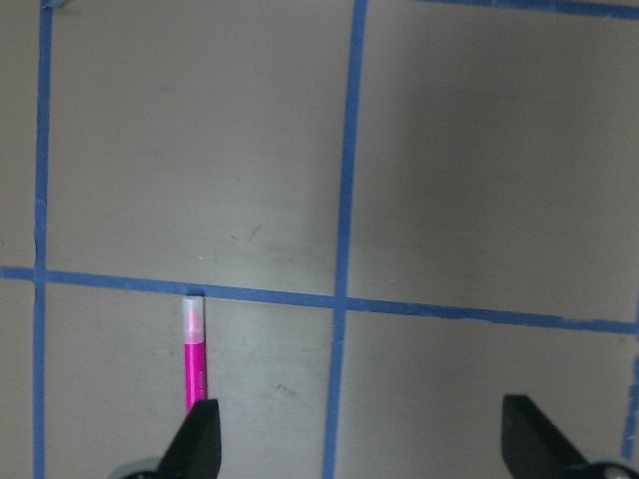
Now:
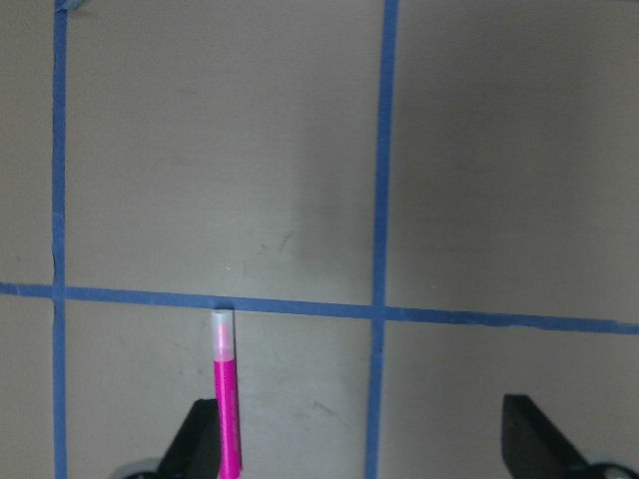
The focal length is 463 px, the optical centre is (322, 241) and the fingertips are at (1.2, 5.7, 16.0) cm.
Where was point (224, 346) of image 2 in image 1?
[194, 330]
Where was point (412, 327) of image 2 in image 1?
[372, 317]
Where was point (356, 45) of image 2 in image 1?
[326, 50]
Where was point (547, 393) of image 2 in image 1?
[492, 383]
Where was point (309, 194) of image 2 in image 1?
[278, 189]
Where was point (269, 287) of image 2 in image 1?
[238, 276]
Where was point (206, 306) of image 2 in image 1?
[178, 292]
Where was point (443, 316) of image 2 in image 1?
[401, 308]
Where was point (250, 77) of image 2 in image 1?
[225, 77]
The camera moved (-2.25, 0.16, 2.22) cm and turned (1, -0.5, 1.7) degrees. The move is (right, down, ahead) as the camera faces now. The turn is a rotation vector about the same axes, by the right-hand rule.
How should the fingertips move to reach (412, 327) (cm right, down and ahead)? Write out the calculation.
In image 1: (372, 317)
Lens distortion: small
With the camera's turn undone = (372, 317) rotated by (-1, 0.5, -1.7) degrees = (379, 324)
Shift in x = 379 - 412 = -33 px
Pixels from centre = 379 - 322 = 57 px
Depth = (focal length × move right - pixels from centre × move ahead) / shift = (463 × (-2.25) - 57 × 2.22) / (-33) = (-1041.75 - 126.54) / (-33) = -1168.29 / (-33) = 35.4 cm
Right of the camera = (x - centre x) × depth / focal length = (412 - 322) × 35.4 / 463 = 6.9 cm
Down from the camera = (y - centre y) × depth / focal length = (327 - 241) × 35.4 / 463 = 6.6 cm
From the fingertips = (right, down, depth) - fingertips = (6.9, 6.6, 35.4) - (1.2, 5.7, 16.0) = (5.7, 0.9, 19.4) cm
Between the fingers? no
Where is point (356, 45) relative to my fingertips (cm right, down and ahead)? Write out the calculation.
In image 1: (326, 50)
Lens distortion: small
With the camera's turn undone = (326, 50) rotated by (-1, 0.5, -1.7) degrees = (324, 59)
Shift in x = 324 - 356 = -32 px
Pixels from centre = 324 - 322 = 2 px
Depth = (focal length × move right - pixels from centre × move ahead) / shift = (463 × (-2.25) - 2 × 2.22) / (-32) = (-1041.75 - 4.44) / (-32) = -1046.19 / (-32) = 32.7 cm
Right of the camera = (x - centre x) × depth / focal length = (356 - 322) × 32.7 / 463 = 2.4 cm
Down from the camera = (y - centre y) × depth / focal length = (45 - 241) × 32.7 / 463 = -13.8 cm
From the fingertips = (right, down, depth) - fingertips = (2.4, -13.8, 32.7) - (1.2, 5.7, 16.0) = (1.2, -19.5, 16.7) cm
Between the fingers? no
